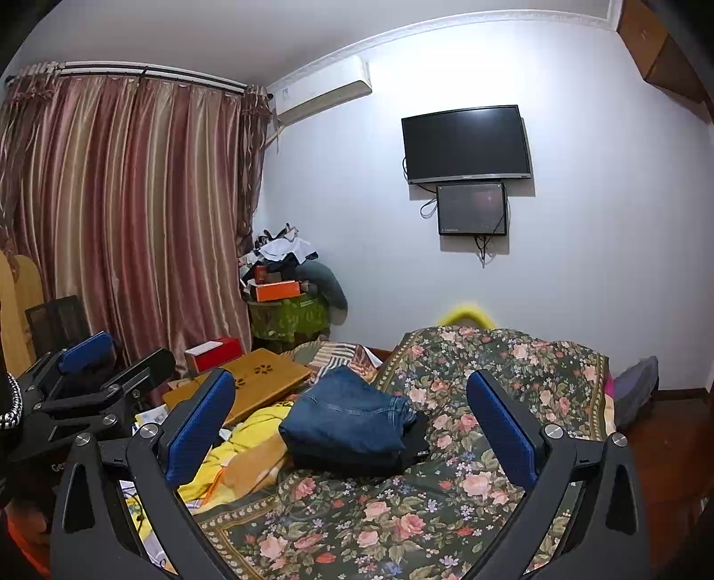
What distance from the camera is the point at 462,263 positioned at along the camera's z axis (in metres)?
1.500

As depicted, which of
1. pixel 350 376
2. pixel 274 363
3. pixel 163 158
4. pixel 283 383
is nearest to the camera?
pixel 350 376

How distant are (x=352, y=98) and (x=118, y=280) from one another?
201.1 cm

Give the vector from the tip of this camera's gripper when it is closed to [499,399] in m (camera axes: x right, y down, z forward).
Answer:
(0.059, 0.004, -0.037)

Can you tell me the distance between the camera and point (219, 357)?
1210 millimetres

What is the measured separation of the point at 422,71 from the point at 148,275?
86.44 inches

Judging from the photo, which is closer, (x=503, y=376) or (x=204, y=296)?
(x=503, y=376)

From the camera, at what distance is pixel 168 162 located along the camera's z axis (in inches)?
57.20

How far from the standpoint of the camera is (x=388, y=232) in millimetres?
1725

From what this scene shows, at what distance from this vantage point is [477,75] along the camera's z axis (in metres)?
1.127

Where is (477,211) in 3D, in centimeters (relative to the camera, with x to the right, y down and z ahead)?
(69.6, -45.2, 131.3)

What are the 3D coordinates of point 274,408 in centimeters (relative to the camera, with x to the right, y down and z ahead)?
(-19.1, 29.2, 66.0)

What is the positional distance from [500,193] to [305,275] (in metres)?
1.287

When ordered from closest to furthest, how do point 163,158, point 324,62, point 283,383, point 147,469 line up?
1. point 147,469
2. point 283,383
3. point 163,158
4. point 324,62

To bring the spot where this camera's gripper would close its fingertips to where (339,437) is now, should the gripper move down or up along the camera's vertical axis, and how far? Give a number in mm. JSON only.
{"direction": "down", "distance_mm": 221}

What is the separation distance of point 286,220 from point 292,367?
1.492m

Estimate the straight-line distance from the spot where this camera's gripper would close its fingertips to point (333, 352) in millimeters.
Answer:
1191

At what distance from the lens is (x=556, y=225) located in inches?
44.63

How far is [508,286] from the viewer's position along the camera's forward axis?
136.6 centimetres

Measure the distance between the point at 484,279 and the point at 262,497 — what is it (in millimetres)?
1481

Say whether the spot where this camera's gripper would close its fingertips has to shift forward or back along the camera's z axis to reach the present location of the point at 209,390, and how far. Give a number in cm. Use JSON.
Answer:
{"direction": "back", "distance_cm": 3.5}

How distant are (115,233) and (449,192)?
1.995 m

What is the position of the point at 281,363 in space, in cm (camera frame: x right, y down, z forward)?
(-26.4, 27.0, 105.6)

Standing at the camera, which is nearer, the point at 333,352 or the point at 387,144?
the point at 333,352

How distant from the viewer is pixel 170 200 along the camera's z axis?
1521 millimetres

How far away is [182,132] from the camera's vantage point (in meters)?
1.502

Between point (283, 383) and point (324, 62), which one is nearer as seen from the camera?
point (283, 383)
